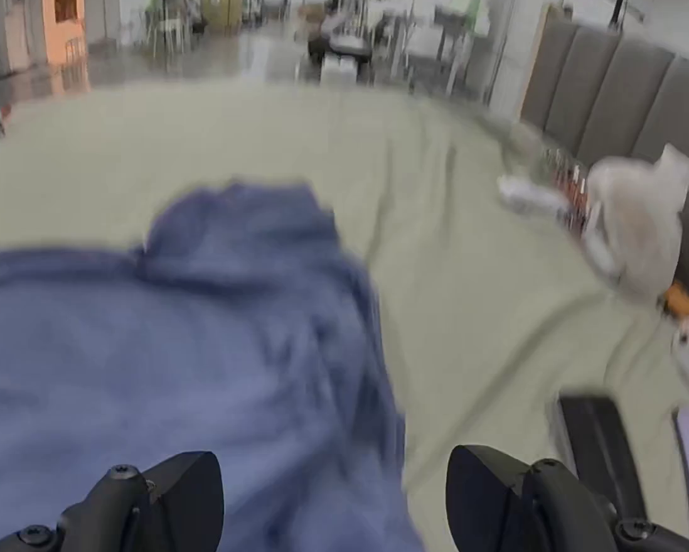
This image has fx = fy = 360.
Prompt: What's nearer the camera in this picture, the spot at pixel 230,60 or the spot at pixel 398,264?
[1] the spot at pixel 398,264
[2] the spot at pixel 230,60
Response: 1

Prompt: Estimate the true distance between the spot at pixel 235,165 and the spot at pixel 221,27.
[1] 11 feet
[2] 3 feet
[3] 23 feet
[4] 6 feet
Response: 3

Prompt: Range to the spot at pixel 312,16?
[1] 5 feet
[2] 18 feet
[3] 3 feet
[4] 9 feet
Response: 2

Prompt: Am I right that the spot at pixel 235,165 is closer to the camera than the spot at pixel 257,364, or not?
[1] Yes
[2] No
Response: 2

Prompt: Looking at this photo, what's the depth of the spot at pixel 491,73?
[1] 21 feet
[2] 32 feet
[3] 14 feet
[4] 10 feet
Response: 4

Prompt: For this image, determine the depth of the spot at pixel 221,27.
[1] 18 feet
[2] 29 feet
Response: 1

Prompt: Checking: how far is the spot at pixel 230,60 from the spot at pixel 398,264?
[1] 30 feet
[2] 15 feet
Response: 2

